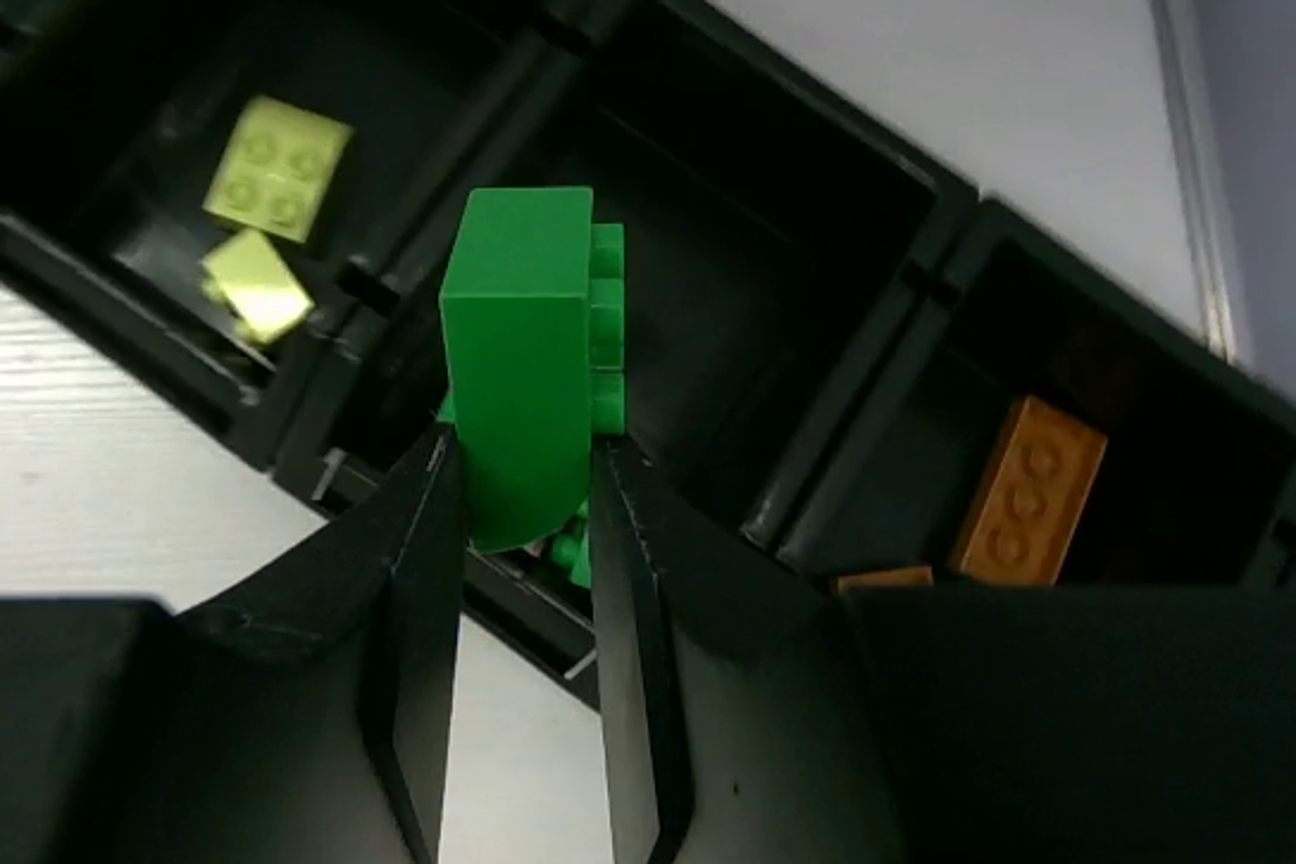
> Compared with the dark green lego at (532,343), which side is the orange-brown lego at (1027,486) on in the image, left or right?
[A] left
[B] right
[B] right
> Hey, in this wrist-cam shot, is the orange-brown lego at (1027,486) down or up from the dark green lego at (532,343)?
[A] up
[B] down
[B] down
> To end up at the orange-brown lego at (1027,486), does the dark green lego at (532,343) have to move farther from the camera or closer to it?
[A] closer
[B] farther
[B] farther
